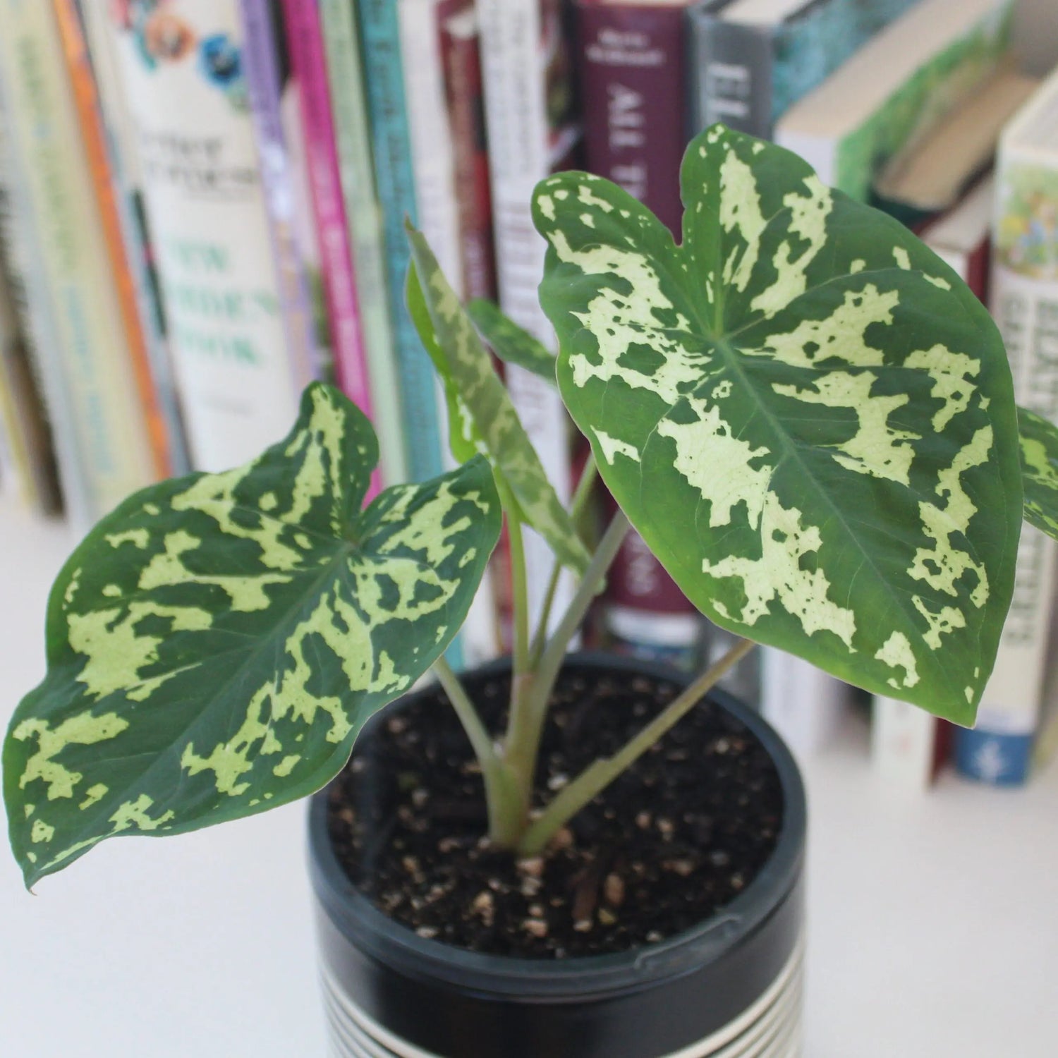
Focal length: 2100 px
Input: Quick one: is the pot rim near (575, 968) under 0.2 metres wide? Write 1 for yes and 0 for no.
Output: 1
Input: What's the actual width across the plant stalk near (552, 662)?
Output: 0.006 metres
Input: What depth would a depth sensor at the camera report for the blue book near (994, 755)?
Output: 0.728 metres
